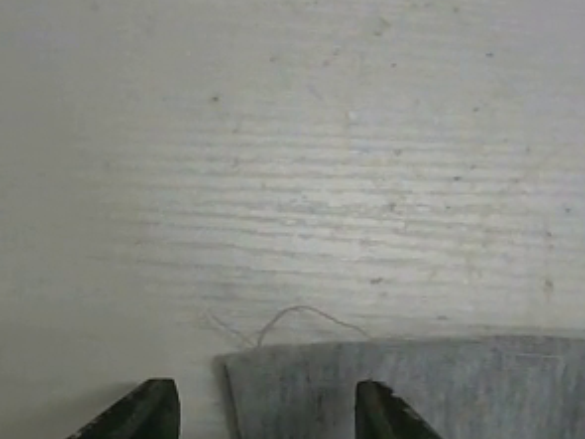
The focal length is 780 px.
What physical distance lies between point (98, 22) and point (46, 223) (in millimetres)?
42

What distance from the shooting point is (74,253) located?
15.4 centimetres

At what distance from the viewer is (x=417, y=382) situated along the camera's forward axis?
6.59 inches

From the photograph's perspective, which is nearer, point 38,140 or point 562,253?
point 38,140

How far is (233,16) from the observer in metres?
0.168

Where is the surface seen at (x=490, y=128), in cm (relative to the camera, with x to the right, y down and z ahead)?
(4.5, -2.0, 17.9)

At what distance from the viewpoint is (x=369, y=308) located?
16.8cm

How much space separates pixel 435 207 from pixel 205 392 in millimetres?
65

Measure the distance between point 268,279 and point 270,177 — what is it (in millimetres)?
21

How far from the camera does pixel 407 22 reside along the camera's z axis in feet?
0.581

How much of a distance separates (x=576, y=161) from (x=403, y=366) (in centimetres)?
6.4

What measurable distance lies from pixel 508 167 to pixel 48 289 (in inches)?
4.11

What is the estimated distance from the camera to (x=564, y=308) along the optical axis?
0.586 ft

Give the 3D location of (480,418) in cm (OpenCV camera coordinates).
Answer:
(4.2, 4.5, 17.0)

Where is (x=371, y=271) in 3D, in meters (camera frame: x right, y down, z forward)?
(0.017, 0.011, 0.169)

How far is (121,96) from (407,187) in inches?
2.51

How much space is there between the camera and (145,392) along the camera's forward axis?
0.446ft

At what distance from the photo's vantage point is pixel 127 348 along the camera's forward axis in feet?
0.507

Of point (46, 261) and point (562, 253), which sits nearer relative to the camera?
point (46, 261)

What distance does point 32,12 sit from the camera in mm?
158

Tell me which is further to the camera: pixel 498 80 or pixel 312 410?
pixel 498 80
